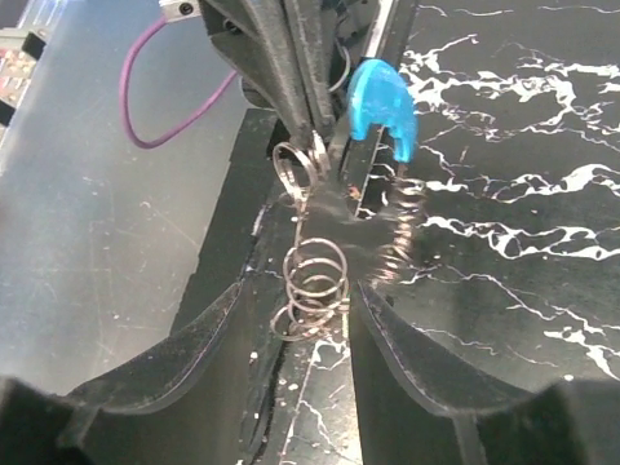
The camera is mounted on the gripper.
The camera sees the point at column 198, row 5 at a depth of 21.1 cm.
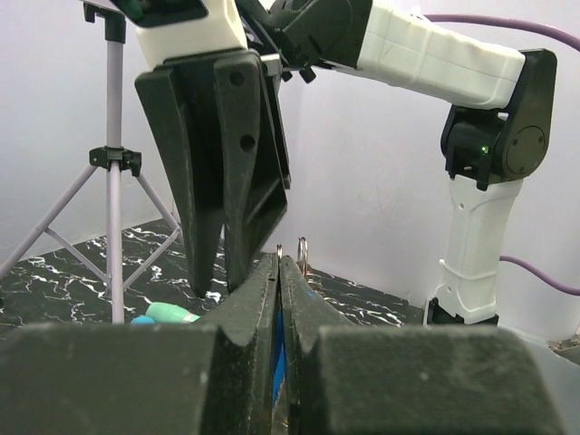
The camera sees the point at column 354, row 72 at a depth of 30.3 cm.
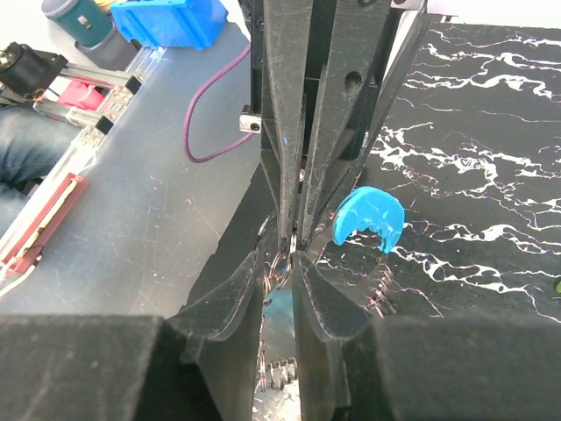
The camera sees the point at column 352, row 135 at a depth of 17.8 cm.
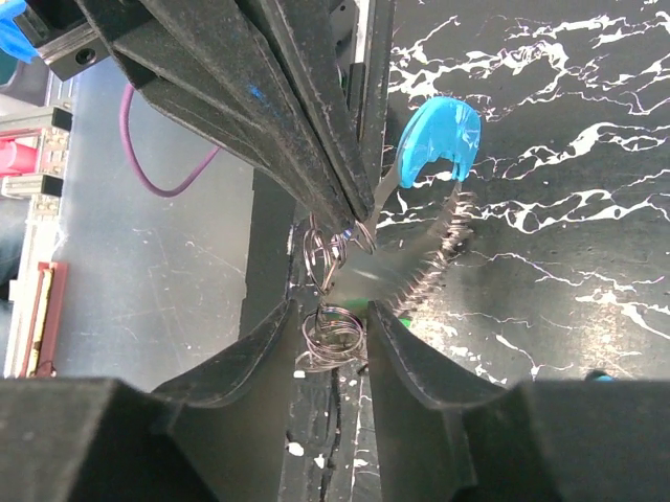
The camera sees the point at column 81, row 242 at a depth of 61.0 cm.
